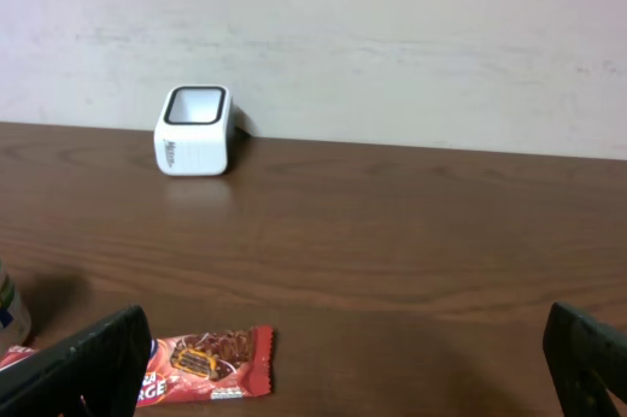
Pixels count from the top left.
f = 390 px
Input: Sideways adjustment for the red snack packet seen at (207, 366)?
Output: 90 mm to the left
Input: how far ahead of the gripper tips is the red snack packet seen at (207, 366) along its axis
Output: 115 mm
